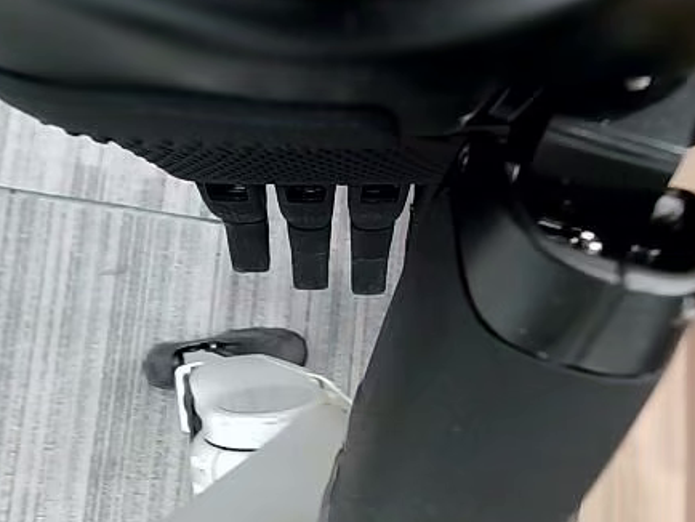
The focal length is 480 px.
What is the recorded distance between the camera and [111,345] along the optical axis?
55.4 cm

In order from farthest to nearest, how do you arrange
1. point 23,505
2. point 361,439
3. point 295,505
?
point 23,505, point 295,505, point 361,439

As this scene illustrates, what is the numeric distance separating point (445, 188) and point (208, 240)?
556 millimetres

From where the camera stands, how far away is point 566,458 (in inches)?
2.44

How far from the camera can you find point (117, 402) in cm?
54.9

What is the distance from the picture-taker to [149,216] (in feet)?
1.892

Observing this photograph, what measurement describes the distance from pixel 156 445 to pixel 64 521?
0.386ft

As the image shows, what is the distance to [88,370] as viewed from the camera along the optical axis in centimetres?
54.7

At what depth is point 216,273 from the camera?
0.585 metres

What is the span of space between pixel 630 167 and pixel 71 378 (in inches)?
24.06

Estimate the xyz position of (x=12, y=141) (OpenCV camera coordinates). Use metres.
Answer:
(-0.378, -0.134, 0.555)

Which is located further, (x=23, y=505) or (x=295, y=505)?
(x=23, y=505)

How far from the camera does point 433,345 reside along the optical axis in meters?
0.062

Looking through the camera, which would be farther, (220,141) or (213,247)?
(213,247)

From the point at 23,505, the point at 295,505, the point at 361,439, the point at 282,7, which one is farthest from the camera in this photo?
the point at 23,505

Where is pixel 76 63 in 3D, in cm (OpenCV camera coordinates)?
(-2.8, -2.1, 5.2)

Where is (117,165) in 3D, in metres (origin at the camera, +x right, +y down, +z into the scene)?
(-0.269, -0.111, 0.575)

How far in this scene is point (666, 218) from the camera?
6.0cm

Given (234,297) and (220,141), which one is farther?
(234,297)

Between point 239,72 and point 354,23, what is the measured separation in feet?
0.042

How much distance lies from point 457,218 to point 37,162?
62.8 cm

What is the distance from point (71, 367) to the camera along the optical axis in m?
0.544

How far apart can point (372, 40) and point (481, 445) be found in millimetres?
51
